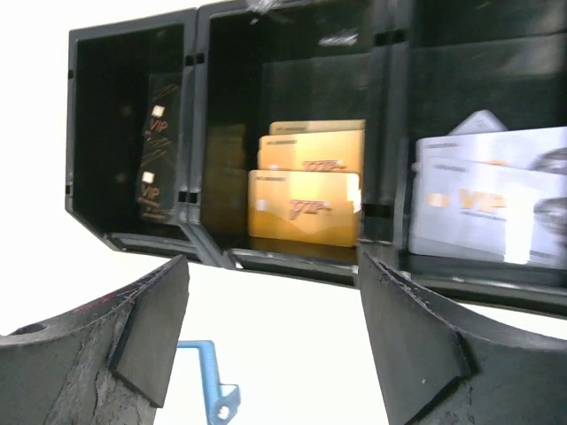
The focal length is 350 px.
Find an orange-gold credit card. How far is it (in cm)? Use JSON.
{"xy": [294, 205], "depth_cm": 26.8}
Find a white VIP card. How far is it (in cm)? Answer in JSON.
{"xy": [477, 212], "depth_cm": 21.9}
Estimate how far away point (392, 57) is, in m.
0.176
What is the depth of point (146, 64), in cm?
29.0
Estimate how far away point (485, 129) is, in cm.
21.8
